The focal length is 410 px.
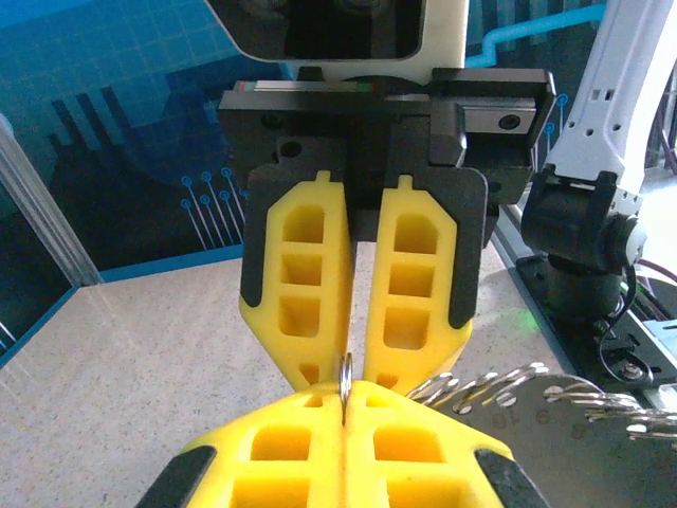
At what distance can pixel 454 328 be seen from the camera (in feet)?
0.322

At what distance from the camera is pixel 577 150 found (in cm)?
33.4

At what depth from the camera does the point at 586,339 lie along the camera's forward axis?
0.379m

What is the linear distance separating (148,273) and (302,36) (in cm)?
73.2

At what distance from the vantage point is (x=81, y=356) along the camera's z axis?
21.96 inches

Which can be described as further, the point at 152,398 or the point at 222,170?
the point at 222,170

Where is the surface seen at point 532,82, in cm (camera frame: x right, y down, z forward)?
(5.4, -4.8, 11.4)

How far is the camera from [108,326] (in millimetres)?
605

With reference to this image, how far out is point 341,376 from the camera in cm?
9.2

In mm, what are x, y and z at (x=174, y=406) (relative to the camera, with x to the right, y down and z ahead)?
(-176, 164, 437)

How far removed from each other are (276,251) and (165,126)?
2.093 feet

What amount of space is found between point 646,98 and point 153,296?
65.5 centimetres

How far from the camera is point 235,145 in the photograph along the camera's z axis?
128mm

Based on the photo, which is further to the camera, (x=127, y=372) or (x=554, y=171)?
(x=127, y=372)

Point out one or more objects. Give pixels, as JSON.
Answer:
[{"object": "keyring", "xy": [345, 373]}]

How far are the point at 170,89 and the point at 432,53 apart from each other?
617mm

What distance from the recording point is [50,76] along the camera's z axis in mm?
619

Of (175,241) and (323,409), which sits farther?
(175,241)
